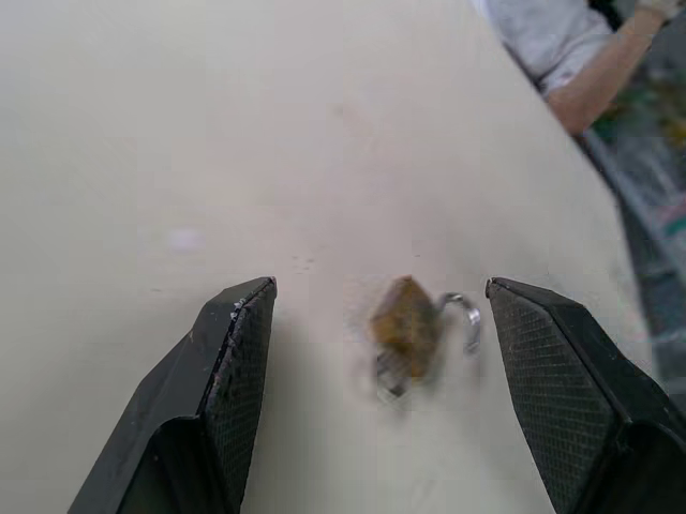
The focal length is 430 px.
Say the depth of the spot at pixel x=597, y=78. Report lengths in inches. Approximately 30.8 inches.
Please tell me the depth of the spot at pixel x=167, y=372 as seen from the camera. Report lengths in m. Approximately 0.066 metres.
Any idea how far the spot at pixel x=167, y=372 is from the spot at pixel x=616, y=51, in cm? Approximately 97.5 centimetres.
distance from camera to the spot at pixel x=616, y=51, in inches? Approximately 30.5 inches.
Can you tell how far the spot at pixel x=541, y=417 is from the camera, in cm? Approximately 7.5 centimetres.
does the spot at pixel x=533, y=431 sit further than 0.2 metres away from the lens No.
